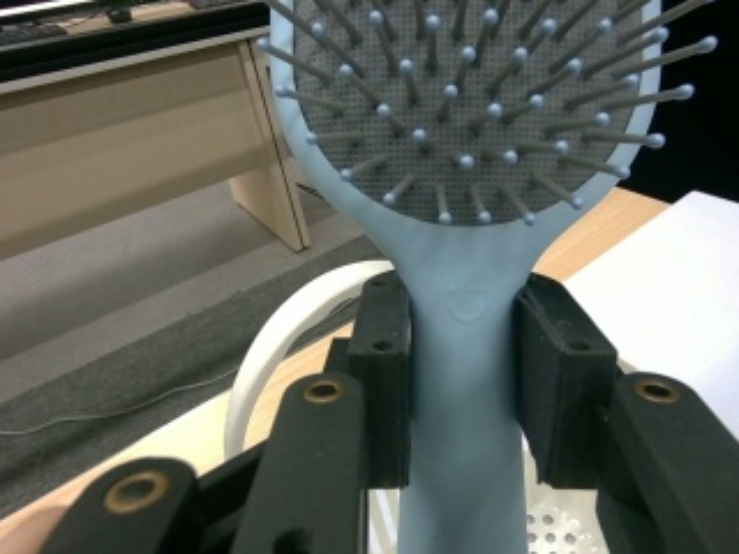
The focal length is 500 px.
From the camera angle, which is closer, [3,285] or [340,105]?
[340,105]

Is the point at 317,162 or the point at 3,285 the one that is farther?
the point at 3,285

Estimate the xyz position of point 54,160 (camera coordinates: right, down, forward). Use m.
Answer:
(-0.772, -0.288, 1.298)

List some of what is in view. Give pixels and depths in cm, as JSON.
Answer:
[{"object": "handle", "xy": [463, 347], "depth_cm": 9.1}]

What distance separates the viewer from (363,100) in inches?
3.27

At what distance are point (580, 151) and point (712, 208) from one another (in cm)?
41.6

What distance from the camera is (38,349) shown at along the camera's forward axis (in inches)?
62.04

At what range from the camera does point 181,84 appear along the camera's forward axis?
136.3 cm

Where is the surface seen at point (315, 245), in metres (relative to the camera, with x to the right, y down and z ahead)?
(-0.192, -0.113, 1.843)

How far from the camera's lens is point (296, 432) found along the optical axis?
6.4 cm

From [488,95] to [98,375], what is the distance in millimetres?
1594

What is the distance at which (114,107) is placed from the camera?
130.8 cm

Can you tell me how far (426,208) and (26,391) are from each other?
1675mm

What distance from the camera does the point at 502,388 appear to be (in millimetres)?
93

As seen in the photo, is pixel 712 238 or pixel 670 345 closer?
pixel 670 345

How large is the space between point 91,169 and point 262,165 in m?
0.456

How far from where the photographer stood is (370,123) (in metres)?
0.084

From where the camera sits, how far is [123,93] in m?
1.305
